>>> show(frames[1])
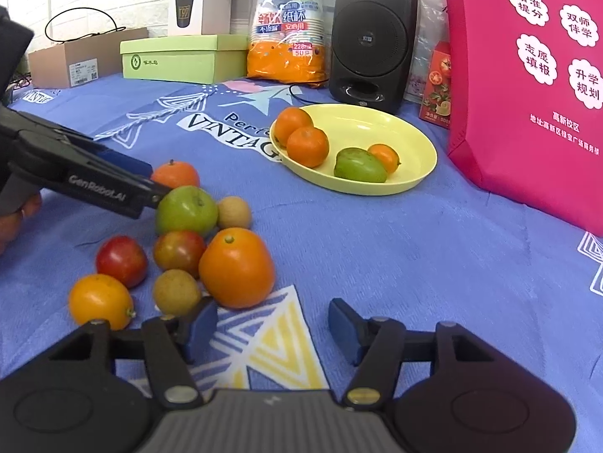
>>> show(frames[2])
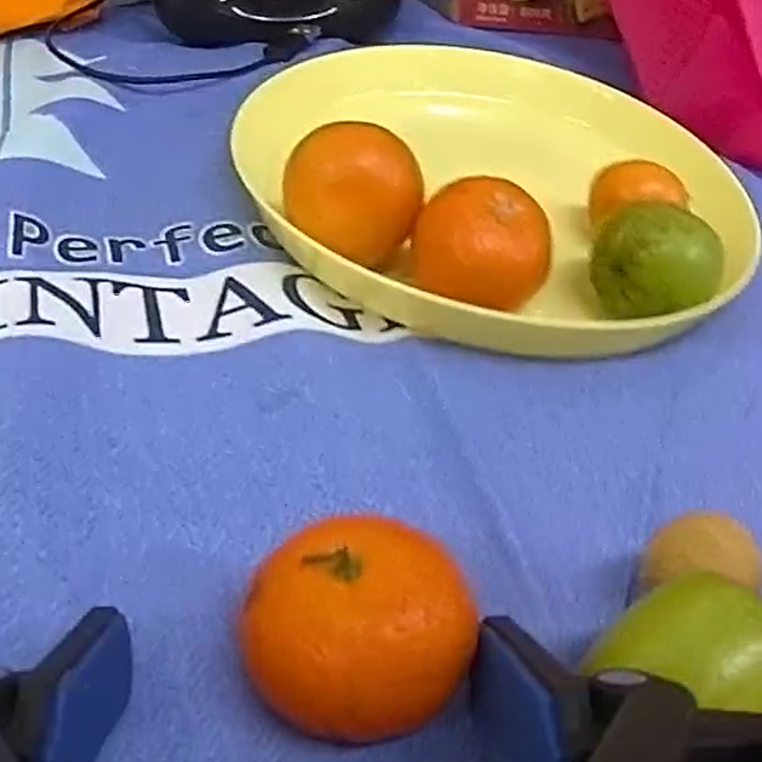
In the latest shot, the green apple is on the right.
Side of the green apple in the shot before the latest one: left.
